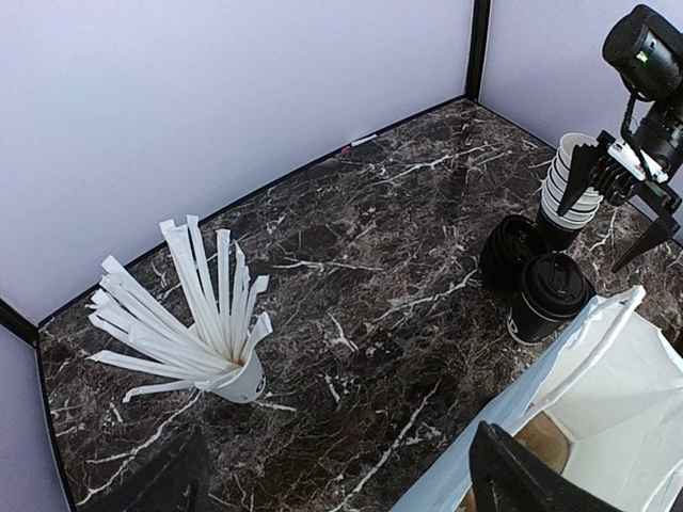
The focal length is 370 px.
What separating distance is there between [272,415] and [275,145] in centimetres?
47.9

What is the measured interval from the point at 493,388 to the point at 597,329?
261 mm

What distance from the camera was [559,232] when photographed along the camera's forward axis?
1.507 feet

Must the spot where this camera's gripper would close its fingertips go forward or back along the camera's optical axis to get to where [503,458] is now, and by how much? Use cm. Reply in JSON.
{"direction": "back", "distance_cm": 2.1}

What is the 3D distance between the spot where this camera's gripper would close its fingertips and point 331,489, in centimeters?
34.8

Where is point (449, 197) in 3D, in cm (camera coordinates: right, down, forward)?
(20.9, -10.6, 62.4)

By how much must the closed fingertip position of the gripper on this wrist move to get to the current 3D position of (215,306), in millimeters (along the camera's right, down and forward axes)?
(-129, -1, 286)

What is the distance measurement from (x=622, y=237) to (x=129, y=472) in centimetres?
88.9

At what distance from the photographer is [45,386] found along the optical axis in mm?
466

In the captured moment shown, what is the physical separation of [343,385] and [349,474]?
0.374ft

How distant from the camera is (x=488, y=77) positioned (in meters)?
0.829

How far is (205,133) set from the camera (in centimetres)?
57.0

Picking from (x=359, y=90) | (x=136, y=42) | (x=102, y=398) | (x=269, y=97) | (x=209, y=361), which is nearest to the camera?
(x=209, y=361)

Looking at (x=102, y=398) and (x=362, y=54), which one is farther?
(x=362, y=54)

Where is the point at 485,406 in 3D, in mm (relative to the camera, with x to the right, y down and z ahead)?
(175, 172, 373)

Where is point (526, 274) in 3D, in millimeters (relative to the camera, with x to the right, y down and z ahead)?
(226, 20, 386)

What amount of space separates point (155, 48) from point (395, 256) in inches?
19.01

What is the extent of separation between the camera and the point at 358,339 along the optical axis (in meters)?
0.482

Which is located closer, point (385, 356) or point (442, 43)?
point (385, 356)

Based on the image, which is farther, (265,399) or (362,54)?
(362,54)

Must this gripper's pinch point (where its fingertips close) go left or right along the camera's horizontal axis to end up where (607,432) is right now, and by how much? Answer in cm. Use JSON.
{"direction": "right", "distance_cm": 26.0}

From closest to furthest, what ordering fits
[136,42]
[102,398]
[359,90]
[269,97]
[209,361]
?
[209,361]
[136,42]
[102,398]
[269,97]
[359,90]

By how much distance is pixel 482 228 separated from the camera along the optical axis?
0.575m

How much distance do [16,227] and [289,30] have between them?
564 millimetres

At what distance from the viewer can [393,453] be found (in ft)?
1.264

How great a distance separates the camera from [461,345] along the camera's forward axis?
1.508 feet

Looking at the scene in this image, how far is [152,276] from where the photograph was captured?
0.584 m
